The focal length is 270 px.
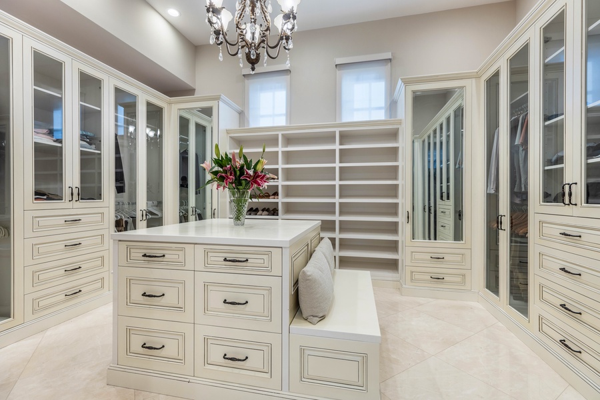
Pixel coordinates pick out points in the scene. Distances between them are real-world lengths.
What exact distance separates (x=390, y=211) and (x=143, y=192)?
3149 mm

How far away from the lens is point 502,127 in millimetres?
2406

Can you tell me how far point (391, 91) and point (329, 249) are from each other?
8.49 ft

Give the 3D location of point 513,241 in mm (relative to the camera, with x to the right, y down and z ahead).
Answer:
(1773, 340, 2258)

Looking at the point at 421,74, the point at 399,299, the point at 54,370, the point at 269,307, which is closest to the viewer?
the point at 269,307

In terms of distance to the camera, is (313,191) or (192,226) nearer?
(192,226)

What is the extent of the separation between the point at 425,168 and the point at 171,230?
2.64m

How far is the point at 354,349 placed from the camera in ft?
4.18

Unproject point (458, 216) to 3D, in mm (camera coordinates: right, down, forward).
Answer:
(1726, 178, 2967)

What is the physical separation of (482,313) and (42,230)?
157 inches

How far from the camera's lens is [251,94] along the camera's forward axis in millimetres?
4098

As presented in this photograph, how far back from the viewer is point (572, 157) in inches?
63.8

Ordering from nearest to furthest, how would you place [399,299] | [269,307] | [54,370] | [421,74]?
[269,307] → [54,370] → [399,299] → [421,74]

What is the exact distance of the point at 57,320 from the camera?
2355 millimetres

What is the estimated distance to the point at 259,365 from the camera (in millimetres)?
1388

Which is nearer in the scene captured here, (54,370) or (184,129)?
(54,370)

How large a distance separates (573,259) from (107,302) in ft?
12.9

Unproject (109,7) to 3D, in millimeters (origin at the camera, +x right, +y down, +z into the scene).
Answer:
(-1967, -1981, 2803)

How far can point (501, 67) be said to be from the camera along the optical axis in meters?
2.44

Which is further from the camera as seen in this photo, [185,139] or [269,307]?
[185,139]

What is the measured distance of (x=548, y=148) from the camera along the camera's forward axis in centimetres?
186

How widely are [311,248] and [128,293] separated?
46.0 inches

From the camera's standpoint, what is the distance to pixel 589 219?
152 cm
